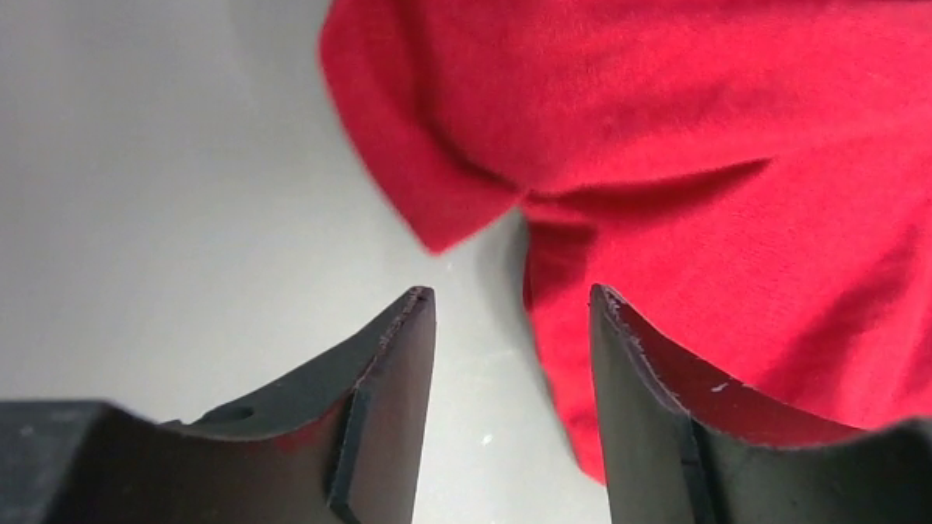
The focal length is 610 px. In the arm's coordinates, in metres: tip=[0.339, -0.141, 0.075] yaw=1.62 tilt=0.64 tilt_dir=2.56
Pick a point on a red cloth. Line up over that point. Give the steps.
Red cloth: at (713, 59)
Spot straight below the gripper: (440, 223)
Offset right in the picture ~ 0.081 m
Offset up in the picture ~ 0.051 m
Picture right, in the arm's axes = (cos(yaw), sin(yaw)) = (cos(1.62), sin(1.62)) = (-0.049, 0.999)
Picture up, in the arm's axes = (-sin(yaw), cos(yaw)) = (-0.999, -0.049)
Move = offset right * picture right + offset up * picture up = 0.081 * (-0.049, 0.999) + 0.051 * (-0.999, -0.049) = (-0.055, 0.078) m
Target = tip + move = (0.339, -0.141) + (-0.055, 0.078) = (0.284, -0.063) m
Distance to move = sqrt((-0.055)**2 + 0.078**2) = 0.095 m
Lined up to begin with (within 0.02 m)? 0.095 >= 0.02, so no
